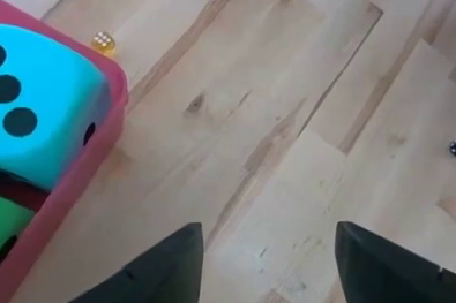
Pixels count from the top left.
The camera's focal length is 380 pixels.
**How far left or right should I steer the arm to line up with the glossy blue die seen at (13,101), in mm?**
132 millimeters to the left

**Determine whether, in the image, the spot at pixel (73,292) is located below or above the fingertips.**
below

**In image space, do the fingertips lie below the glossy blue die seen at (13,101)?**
yes

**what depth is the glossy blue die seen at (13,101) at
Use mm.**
200 millimeters

